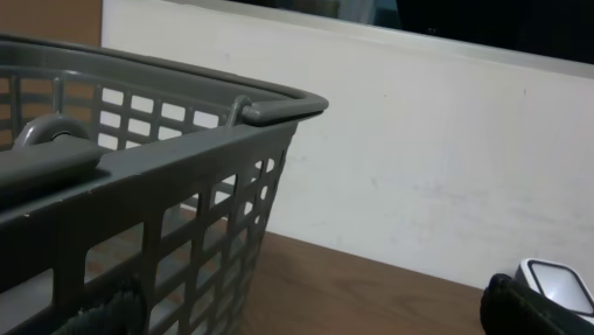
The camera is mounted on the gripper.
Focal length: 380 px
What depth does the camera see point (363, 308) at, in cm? about 51.0 cm
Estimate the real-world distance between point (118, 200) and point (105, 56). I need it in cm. about 33.2 cm
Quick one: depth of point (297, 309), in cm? about 48.8 cm
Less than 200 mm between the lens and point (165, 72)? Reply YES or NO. NO
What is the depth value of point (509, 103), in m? about 0.539 m
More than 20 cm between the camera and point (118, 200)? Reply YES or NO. NO
